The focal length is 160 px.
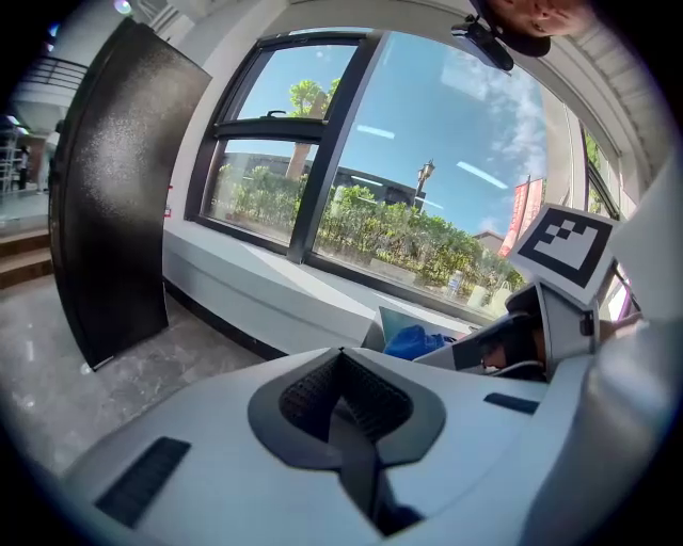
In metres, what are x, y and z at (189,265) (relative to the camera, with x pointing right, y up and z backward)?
(-0.698, 0.030, -0.590)

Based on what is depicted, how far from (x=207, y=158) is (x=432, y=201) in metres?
1.467

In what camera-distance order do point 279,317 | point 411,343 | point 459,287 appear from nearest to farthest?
point 411,343
point 279,317
point 459,287

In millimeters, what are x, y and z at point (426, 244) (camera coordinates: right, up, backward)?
(455, 142, -789)

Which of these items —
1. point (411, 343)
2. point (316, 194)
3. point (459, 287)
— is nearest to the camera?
point (411, 343)

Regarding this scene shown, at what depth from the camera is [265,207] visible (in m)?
0.874

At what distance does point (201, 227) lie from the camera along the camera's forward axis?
819 mm

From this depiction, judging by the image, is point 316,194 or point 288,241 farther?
point 288,241

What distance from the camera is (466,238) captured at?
0.745 meters

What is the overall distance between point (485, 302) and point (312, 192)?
3.851ft

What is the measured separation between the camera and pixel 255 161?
823 mm

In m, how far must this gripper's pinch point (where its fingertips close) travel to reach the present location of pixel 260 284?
0.502

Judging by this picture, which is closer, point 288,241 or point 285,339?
point 285,339

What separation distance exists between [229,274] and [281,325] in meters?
0.275

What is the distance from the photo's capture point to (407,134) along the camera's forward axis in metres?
0.670

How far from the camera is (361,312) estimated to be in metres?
0.503

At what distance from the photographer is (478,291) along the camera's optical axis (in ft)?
2.619

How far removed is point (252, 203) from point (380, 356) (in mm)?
1087

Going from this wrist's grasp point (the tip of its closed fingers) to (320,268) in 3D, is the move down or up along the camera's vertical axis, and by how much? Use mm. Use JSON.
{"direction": "up", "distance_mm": 70}

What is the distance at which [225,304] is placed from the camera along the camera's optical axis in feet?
1.943

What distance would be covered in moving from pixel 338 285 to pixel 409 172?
675mm

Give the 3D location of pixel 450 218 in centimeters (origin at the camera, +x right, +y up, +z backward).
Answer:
(58.6, 28.4, -73.7)

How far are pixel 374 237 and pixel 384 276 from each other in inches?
8.54

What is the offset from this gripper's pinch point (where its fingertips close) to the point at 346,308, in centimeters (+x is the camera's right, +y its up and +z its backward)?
(1.1, -6.3, -38.8)

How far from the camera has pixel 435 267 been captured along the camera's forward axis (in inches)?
31.74

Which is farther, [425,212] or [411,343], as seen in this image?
[425,212]

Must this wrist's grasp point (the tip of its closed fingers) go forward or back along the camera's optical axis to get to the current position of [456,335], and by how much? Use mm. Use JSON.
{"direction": "forward", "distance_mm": 195}
